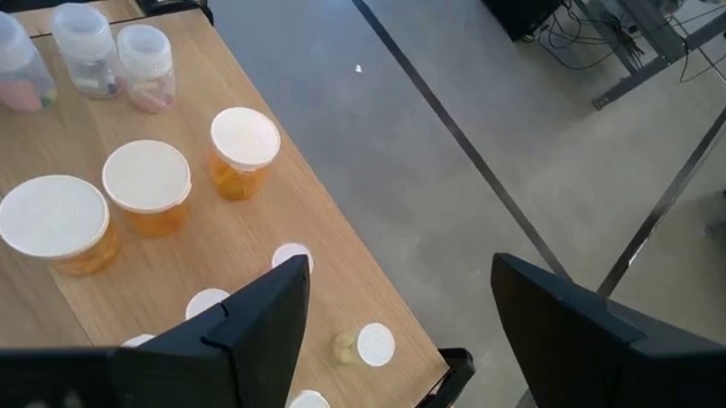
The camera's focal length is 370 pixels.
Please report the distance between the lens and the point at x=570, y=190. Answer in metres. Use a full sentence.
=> The point at x=570, y=190 is at a depth of 2.066 metres.
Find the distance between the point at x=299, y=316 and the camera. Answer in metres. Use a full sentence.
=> From where the picture was taken, the point at x=299, y=316 is about 0.094 metres away.
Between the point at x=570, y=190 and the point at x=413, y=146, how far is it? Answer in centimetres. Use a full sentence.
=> The straight-line distance between the point at x=413, y=146 and the point at x=570, y=190 is 101.4 centimetres.
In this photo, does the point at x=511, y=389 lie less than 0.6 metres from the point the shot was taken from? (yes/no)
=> no
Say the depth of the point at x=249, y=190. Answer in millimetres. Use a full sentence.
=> The point at x=249, y=190 is at a depth of 289 millimetres.
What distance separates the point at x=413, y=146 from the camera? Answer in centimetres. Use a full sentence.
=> From where the picture was taken, the point at x=413, y=146 is about 171.5 centimetres away.
